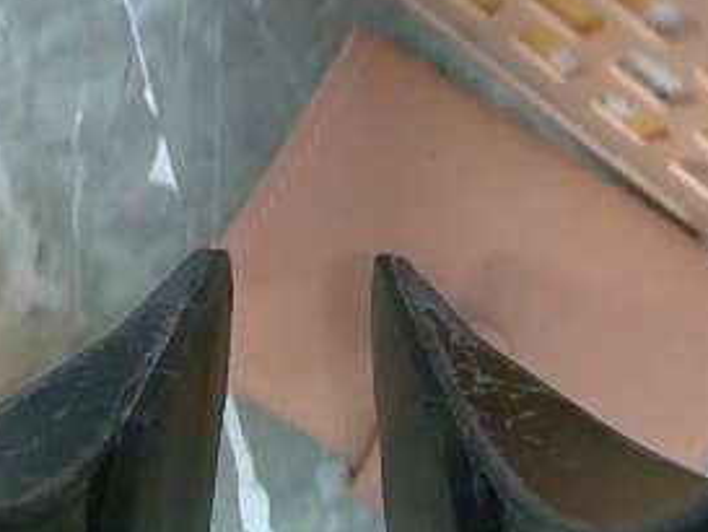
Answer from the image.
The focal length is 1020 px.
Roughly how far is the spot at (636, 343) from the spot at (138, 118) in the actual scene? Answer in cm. 11.0 cm.
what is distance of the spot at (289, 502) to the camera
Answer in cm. 21.8 cm.
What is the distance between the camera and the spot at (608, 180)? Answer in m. 0.211 m.
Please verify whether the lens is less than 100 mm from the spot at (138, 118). No.
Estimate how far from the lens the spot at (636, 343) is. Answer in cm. 20.3 cm.
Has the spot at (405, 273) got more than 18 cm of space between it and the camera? No.
